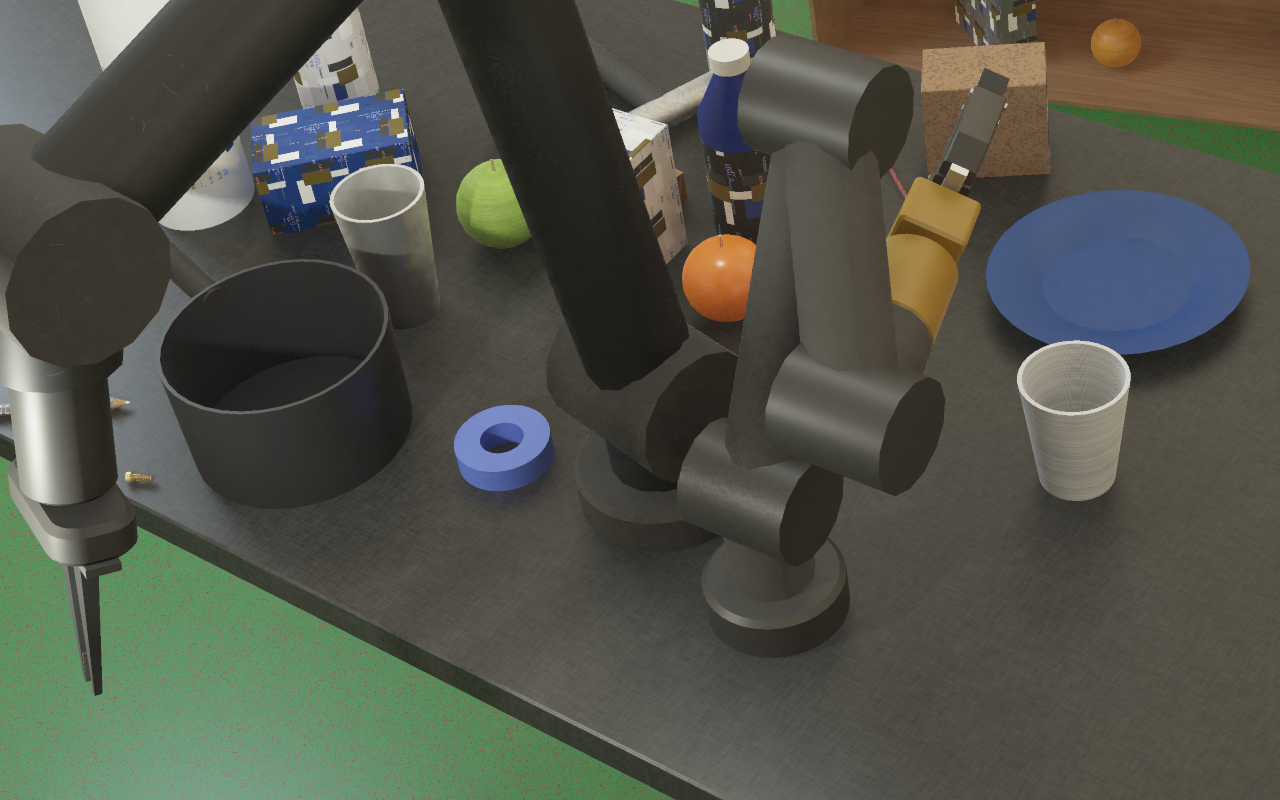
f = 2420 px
If I drew a straight line from point 80,441 to the box at pixel 326,154, how long would it be? Use m. Answer in a sentence.
The actual distance between point 80,441 and the box at pixel 326,154 is close to 0.67 m.
closer to camera: the box at pixel 326,154 or the cup at pixel 1075,438? Answer in a sentence.
Looking at the box at pixel 326,154 and the cup at pixel 1075,438, what sits nearer the lens is the cup.
When you look at this photo, can you tell me which of the two, the plate at pixel 1118,271 or point 80,441, is positioned farther away from the camera that took it? Answer in a sentence.
Between point 80,441 and the plate at pixel 1118,271, the one that lies farther from the camera is the plate at pixel 1118,271.
Which one is more distant from the lens: point 73,648 or point 747,551? Answer in a sentence.
Of point 73,648 and point 747,551, the more distant from the viewpoint is point 73,648.
How far away from the viewer does point 1074,547 sit? Use m. Tell me briefly.
In camera coordinates, point 1074,547 has a depth of 1.59 m.
